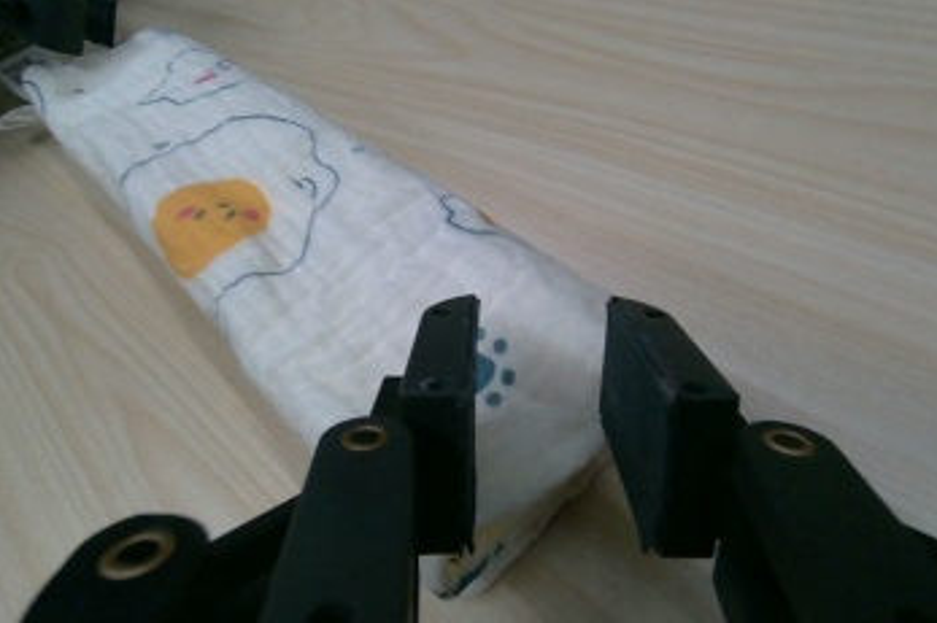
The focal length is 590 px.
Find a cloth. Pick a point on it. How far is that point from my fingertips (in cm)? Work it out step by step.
Where the fingertips would meet: at (529, 333), depth: about 11.2 cm
Cloth: at (314, 241), depth: about 14.9 cm
Forward = object depth - fingertip depth = 14.9 - 11.2 = 3.7 cm
Right of the fingertips: about -5.1 cm
Down from the fingertips: about -2.1 cm
Straight-line distance = sqrt(forward^2 + right^2 + down^2) = sqrt(3.7^2 + (-5.1)^2 + (-2.1)^2) = 6.6 cm
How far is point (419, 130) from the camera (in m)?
0.210
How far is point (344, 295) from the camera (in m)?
0.118
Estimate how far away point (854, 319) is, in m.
0.129
